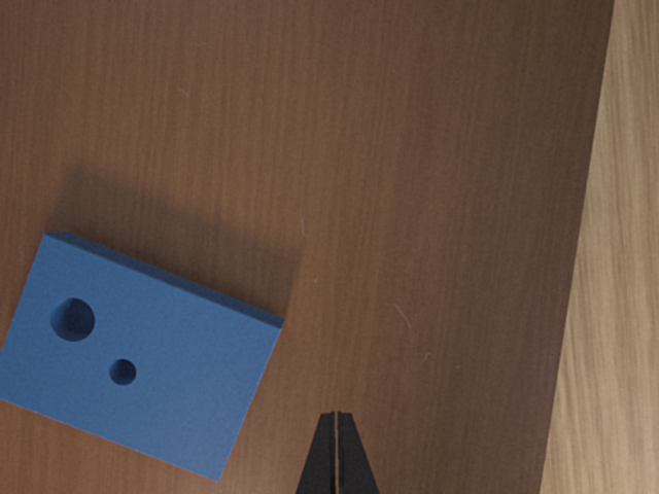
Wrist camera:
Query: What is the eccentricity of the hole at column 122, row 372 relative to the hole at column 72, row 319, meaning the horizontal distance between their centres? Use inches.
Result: Around 1 inch.
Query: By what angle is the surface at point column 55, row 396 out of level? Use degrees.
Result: Around 0°.
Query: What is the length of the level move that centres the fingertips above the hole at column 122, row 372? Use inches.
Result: Around 3 inches.
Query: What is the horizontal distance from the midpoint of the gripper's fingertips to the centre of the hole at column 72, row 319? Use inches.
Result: Around 4 inches.
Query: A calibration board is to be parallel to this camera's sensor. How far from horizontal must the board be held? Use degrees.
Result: Around 4°.
